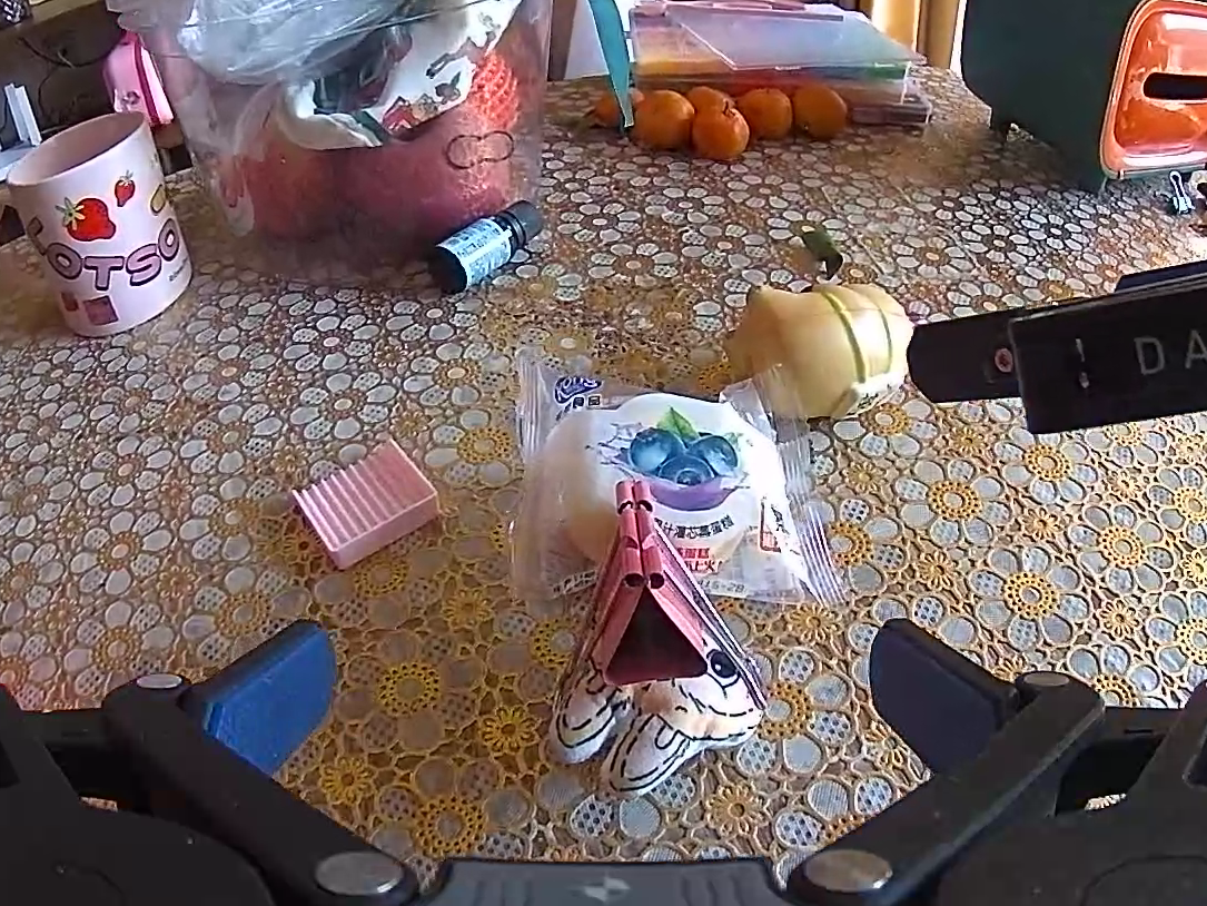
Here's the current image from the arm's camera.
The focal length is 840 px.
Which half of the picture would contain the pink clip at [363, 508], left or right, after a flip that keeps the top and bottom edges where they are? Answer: right
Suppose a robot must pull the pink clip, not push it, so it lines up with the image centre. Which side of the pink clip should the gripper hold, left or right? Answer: right
